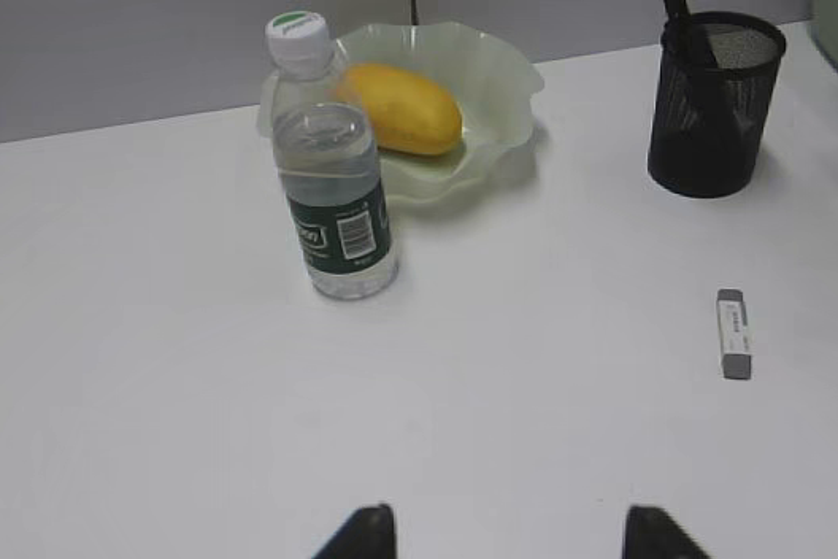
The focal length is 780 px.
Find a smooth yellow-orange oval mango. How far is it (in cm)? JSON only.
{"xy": [413, 111], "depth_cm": 57.9}
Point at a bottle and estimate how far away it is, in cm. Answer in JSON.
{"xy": [321, 135], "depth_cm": 41.7}
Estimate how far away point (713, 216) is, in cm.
55.6
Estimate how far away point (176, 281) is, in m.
0.527
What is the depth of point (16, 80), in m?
0.617
